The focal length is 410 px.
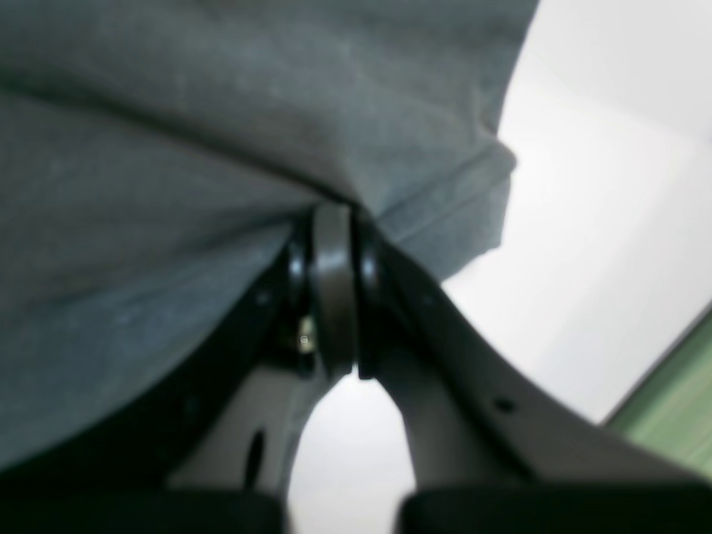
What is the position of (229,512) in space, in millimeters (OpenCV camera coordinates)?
(-11, 22, 36)

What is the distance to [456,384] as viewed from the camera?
6.2 cm

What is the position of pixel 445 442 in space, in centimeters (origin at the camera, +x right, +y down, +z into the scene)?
(1.5, 2.9, 6.7)

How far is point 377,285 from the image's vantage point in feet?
0.30

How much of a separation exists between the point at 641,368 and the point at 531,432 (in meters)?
0.17

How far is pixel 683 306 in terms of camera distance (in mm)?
178

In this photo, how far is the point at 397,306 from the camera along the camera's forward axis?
3.25 inches

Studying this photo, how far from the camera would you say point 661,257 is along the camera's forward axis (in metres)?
0.16

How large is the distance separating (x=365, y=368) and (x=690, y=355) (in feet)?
0.62

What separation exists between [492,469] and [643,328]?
160 millimetres

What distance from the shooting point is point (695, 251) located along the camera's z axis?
0.16 metres

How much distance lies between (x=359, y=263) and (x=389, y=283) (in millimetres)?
11

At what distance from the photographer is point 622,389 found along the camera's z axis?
0.19 m

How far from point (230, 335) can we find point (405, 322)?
3.3 centimetres

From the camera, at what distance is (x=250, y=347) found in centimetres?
7.0

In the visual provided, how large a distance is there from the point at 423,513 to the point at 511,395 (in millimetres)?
27

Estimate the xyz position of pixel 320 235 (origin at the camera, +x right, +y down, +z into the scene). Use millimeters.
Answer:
(-8, -7, 96)

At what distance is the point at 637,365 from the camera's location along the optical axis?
186 mm
